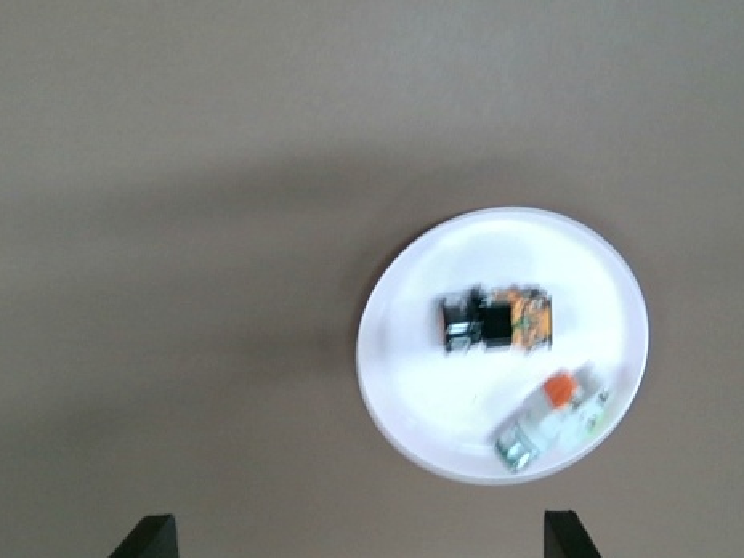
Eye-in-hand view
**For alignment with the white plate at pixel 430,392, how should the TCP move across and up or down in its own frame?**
Right: 3.3 cm / down: 3.2 cm.

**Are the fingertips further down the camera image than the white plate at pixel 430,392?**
Yes.

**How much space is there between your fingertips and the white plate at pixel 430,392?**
25.3 cm.

